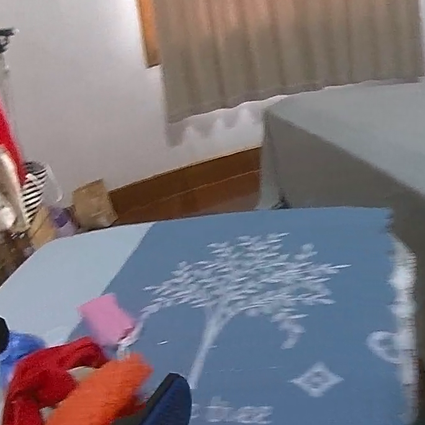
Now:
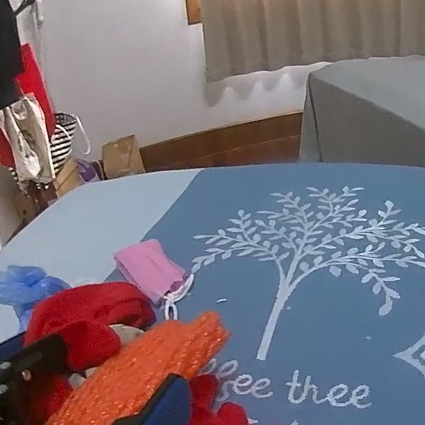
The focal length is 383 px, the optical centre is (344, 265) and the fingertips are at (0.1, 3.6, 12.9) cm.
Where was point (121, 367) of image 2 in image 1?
[79, 399]
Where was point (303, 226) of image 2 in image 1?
[232, 274]
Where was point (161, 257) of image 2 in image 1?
[116, 308]
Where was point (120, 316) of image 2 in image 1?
[82, 361]
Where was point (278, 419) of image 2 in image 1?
out of view
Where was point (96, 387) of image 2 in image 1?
[64, 412]
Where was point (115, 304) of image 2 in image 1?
[77, 352]
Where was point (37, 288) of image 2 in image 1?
[11, 347]
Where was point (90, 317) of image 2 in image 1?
[54, 365]
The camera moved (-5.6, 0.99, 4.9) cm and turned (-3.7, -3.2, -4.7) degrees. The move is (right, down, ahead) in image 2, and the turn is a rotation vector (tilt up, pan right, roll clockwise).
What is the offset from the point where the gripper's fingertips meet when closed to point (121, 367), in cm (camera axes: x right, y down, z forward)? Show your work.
Match in image 1: (79, 399)
Lens distortion: too large to triangulate
Depth: about 14.7 cm
Right of the camera: about -10.1 cm
Down from the camera: about 4.6 cm
From the fingertips = (right, down, depth) - fingertips = (-10.1, 4.6, 14.7) - (0.1, 3.6, 12.9) = (-10.2, 1.0, 1.8) cm
Between the fingers? no
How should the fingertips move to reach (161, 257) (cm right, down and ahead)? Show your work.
Match in image 1: (116, 308)
Lens distortion: too large to triangulate
Depth: about 27.8 cm
Right of the camera: about -14.5 cm
Down from the camera: about -0.6 cm
From the fingertips = (right, down, depth) - fingertips = (-14.5, -0.6, 27.8) - (0.1, 3.6, 12.9) = (-14.6, -4.2, 14.9) cm
Between the fingers? no
